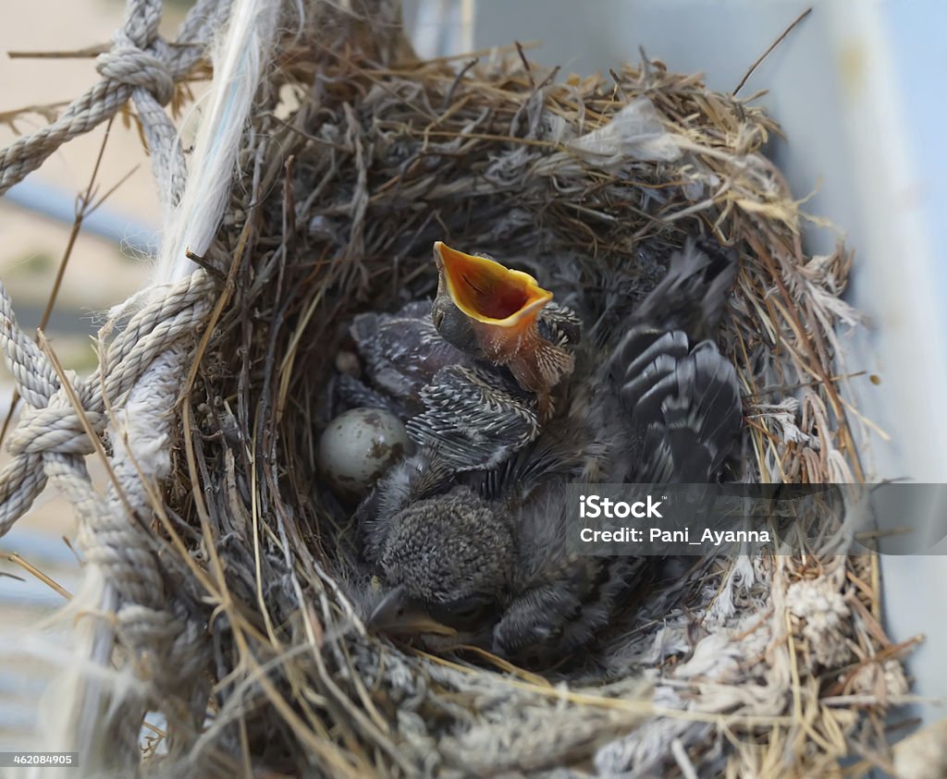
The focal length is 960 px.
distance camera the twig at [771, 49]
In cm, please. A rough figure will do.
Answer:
Somewhere near 19 centimeters.
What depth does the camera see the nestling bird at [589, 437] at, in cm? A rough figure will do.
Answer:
Somewhere near 20 centimeters.
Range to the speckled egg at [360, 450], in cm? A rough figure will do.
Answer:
Roughly 20 centimeters.
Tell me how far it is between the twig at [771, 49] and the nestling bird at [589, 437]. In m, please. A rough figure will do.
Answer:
0.09 meters
